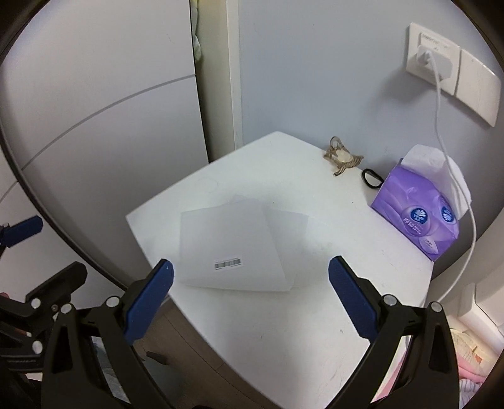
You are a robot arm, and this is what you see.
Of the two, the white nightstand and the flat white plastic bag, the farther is the flat white plastic bag.
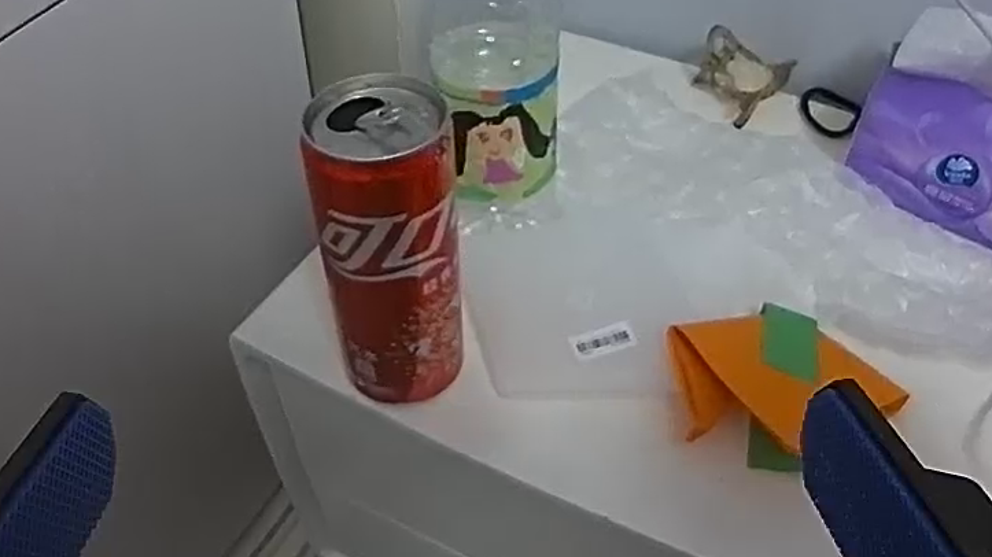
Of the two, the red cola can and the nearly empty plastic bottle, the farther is the nearly empty plastic bottle.
